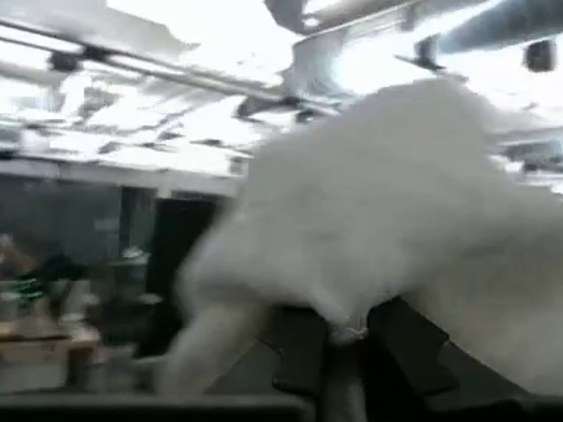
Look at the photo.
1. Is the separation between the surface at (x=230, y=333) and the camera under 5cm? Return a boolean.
false
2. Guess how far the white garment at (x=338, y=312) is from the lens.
9.1cm
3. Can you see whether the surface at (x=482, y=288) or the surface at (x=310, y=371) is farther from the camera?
the surface at (x=482, y=288)
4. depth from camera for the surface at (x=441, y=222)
10.0cm
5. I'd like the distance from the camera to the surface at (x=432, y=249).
9.9cm
